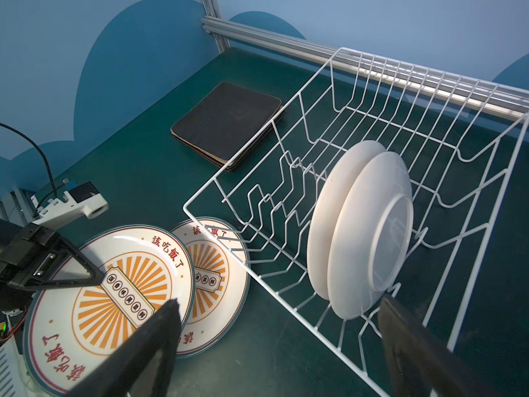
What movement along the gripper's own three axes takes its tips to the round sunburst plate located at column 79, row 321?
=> Left by 0.247 m; down by 0.191 m; forward by 0.120 m
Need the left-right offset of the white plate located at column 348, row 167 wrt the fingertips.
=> Right by 0.082 m
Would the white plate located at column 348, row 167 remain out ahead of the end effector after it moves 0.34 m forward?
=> Nope
